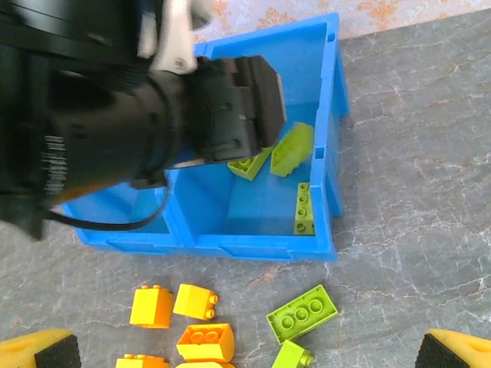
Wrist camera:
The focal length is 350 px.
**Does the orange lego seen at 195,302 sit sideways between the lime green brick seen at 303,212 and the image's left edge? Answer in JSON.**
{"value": "yes"}

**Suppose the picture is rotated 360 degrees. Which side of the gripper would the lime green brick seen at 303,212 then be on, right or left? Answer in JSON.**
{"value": "right"}

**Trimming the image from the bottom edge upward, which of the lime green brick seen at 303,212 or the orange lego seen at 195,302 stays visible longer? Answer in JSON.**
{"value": "the lime green brick"}

